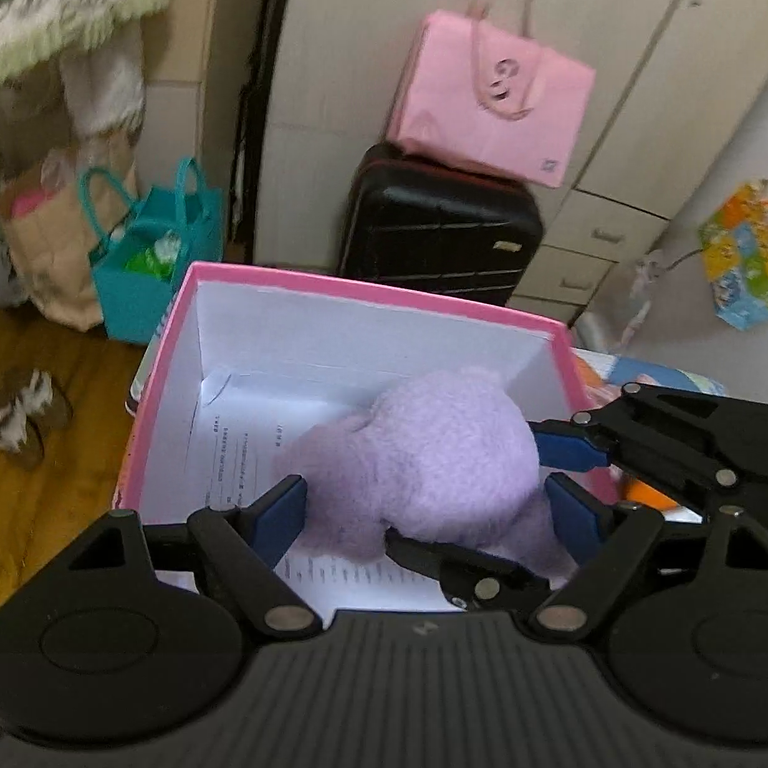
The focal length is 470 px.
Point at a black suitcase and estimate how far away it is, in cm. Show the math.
Position in the image: (439, 240)
Opposite edges: (346, 203), (532, 259)
Span in pixels = sqrt((532 - 346)**2 + (259 - 203)**2) = 194 px
True span ~ 36.2 cm
Depth = focal length * true span / span in pixels = 470 * 36.2 / 194 = 87.7 cm
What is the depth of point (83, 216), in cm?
65.2
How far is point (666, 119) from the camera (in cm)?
83.8
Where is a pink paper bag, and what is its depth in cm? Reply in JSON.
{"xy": [489, 96], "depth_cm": 68.9}
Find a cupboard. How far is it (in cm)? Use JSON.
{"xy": [623, 146], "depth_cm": 90.3}
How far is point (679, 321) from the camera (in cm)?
107.9
